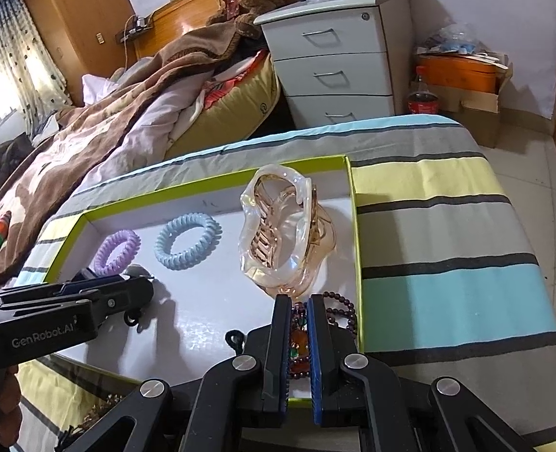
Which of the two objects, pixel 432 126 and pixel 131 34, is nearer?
pixel 432 126

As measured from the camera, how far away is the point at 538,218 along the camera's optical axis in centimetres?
62.7

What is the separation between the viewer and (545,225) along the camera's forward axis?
0.60m

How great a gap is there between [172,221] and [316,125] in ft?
2.88

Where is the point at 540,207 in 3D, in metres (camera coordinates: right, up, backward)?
(0.807, 0.062, -0.647)

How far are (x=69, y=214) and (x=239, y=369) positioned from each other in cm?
43.3

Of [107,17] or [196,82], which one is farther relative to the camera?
[107,17]

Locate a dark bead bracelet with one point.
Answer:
(340, 314)

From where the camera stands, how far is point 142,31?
1.55 meters

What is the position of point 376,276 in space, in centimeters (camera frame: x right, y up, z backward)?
(5.5, -2.9, -15.9)

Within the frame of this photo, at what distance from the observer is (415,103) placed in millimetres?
828

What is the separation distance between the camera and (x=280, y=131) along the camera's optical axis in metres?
1.13

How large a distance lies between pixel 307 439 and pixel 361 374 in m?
0.07

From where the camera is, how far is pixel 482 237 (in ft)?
0.49

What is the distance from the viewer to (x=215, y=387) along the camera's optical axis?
6.7 centimetres

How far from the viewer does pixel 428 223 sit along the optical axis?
171mm

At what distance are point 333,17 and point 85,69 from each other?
183.0cm

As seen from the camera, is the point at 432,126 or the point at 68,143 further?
the point at 68,143
